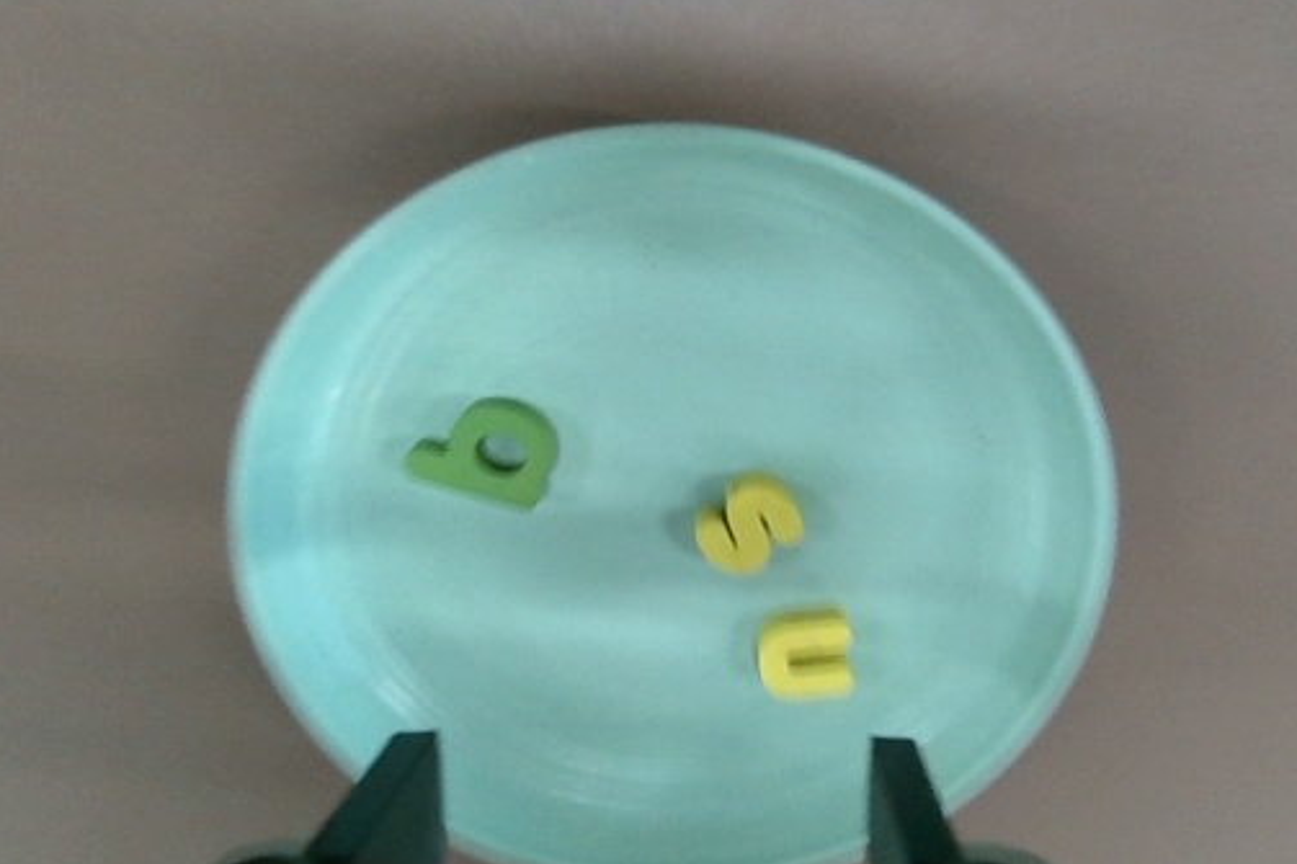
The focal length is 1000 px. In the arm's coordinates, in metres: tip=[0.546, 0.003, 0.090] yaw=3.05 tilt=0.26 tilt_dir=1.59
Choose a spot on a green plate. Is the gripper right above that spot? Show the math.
Green plate: at (671, 287)
Going straight down, the gripper lands at: (669, 526)
Offset right in the image ~ 0.002 m
Offset up in the image ~ 0.061 m
Image right, in the arm's axes = (cos(yaw), sin(yaw)) = (cos(3.05), sin(3.05)) = (-0.996, 0.091)
Image up, in the arm's axes = (-sin(yaw), cos(yaw)) = (-0.091, -0.996)
Move = offset right * image right + offset up * image up = 0.002 * (-0.996, 0.091) + 0.061 * (-0.091, -0.996) = (-0.008, -0.061) m
Target = tip + move = (0.546, 0.003) + (-0.008, -0.061) = (0.538, -0.058) m
Distance to move = sqrt((-0.008)**2 + (-0.061)**2) = 0.062 m
Lined up (within 0.02 m)? 0.062 >= 0.02, so no
